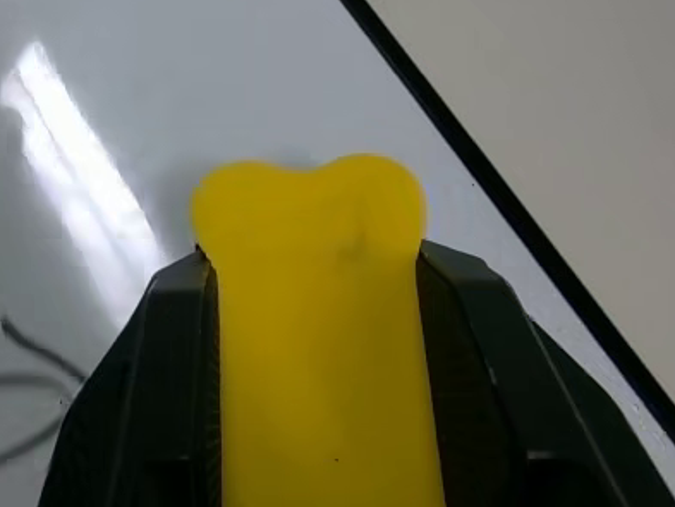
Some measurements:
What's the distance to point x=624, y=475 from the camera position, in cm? approximately 6.7 cm
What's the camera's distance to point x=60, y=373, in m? approximately 0.101 m
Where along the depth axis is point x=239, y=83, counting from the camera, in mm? approximately 119 mm
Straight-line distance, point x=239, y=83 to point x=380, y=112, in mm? approximately 26 mm
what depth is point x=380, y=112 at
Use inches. approximately 4.9 in
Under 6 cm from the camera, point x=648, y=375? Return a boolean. false
